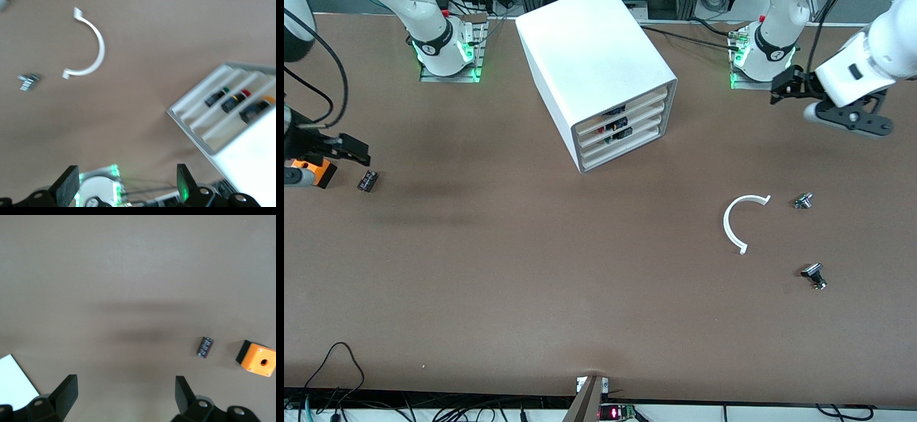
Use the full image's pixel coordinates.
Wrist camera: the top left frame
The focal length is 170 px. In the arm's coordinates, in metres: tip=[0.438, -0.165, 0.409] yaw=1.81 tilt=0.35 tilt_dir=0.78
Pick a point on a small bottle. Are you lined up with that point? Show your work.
Small bottle: pixel (268, 99)
Spot straight below the gripper: (112, 77)
Error right in the picture ≈ 0.363 m
Error up in the picture ≈ -0.025 m
Picture right, in the arm's axes = (cos(yaw), sin(yaw)) = (cos(1.81), sin(1.81)) = (-0.237, 0.972)
Picture up, in the arm's axes = (-sin(yaw), cos(yaw)) = (-0.972, -0.237)
Move = error right × picture right + error up × picture up = 0.363 × (-0.237, 0.972) + (-0.025) × (-0.972, -0.237) = (-0.062, 0.359) m
Goal = tip + move = (0.438, -0.165) + (-0.062, 0.359) = (0.376, 0.194) m
Length of the move = √((-0.062)² + 0.359²) = 0.364 m
Lined up (within 0.02 m)? 0.364 ≥ 0.02, so no
